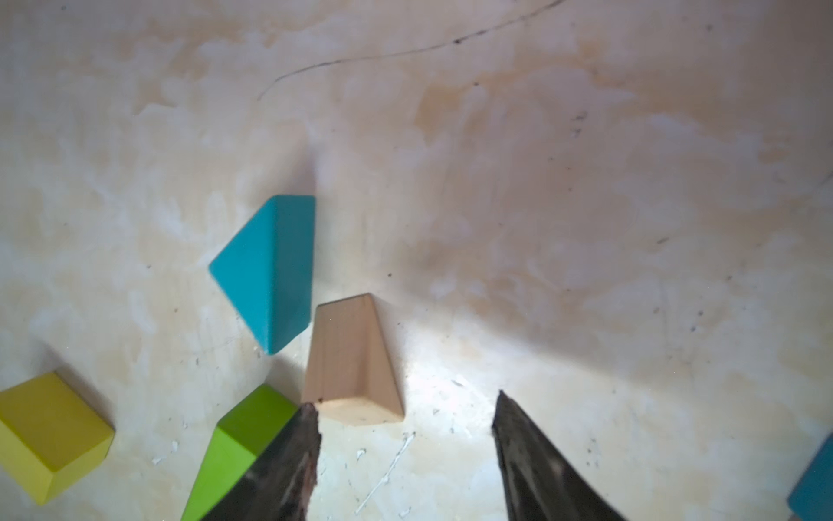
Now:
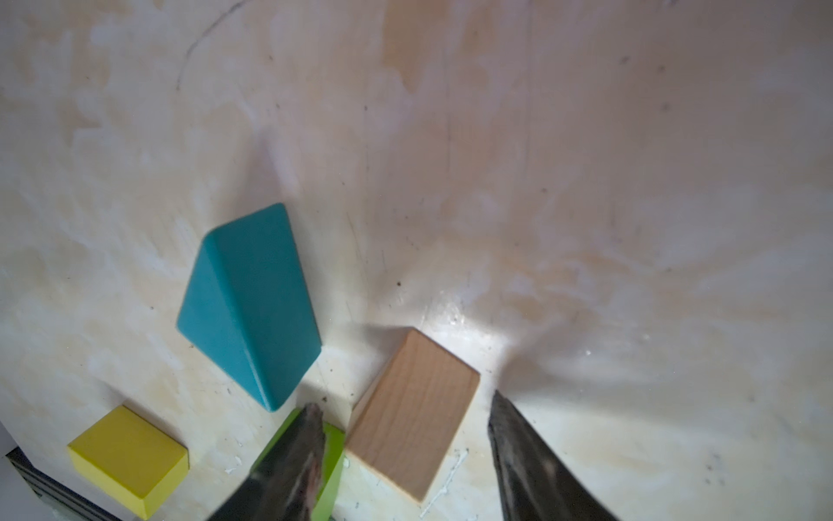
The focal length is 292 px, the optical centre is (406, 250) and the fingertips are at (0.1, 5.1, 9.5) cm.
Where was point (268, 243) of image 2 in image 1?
[302, 221]
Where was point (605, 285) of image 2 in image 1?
[530, 294]
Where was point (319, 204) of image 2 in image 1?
[343, 204]
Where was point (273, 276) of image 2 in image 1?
[298, 246]
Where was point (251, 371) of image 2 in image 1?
[265, 316]
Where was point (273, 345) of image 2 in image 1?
[284, 303]
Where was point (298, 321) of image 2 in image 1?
[302, 290]
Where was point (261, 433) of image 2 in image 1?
[215, 412]
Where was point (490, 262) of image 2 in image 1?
[458, 267]
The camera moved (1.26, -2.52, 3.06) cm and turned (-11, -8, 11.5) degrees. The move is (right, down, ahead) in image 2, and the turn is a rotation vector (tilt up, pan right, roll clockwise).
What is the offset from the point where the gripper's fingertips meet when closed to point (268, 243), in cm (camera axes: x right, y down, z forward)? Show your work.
Match in image 1: (302, 221)
Lens distortion: small
With the camera's turn undone = (302, 221) rotated by (11, 8, -11.5) degrees = (334, 183)
Parallax in x = 334 - 268 = 66 px
Pixels from centre = 334 - 406 = -72 px
Depth = (focal length · move right - pixels from centre · move ahead) / parallax = (292 · 1.26 - (-72) · 3.06) / 66 = (367.92 - (-220.32)) / 66 = 588.24 / 66 = 8.9 cm
Right of the camera = (x - centre x) · depth / focal length = (268 - 406) · 8.9 / 292 = -4.2 cm
Down from the camera = (y - centre y) · depth / focal length = (243 - 250) · 8.9 / 292 = -0.2 cm
Offset = (right, down, depth) - fingertips = (-4.2, -0.2, 8.9) - (0.1, 5.1, 9.5) = (-4.3, -5.3, -0.6) cm
Is that point where the fingertips would close? no
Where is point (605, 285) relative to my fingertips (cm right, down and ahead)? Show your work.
Match in image 1: (530, 294)
Lens distortion: small
With the camera's turn undone = (530, 294) rotated by (11, 8, -11.5) degrees = (582, 207)
Parallax in y = 207 - 285 = -78 px
Pixels from centre = 207 - 250 = -43 px
Depth = (focal length · move down - pixels from centre · move ahead) / parallax = (292 · (-2.52) - (-43) · 3.06) / (-78) = (-735.84 - (-131.58)) / (-78) = -604.26 / (-78) = 7.7 cm
Right of the camera = (x - centre x) · depth / focal length = (605 - 406) · 7.7 / 292 = 5.2 cm
Down from the camera = (y - centre y) · depth / focal length = (285 - 250) · 7.7 / 292 = 0.9 cm
Offset = (right, down, depth) - fingertips = (5.2, 0.9, 7.7) - (0.1, 5.1, 9.5) = (5.1, -4.2, -1.8) cm
Is that point where the fingertips would close? no
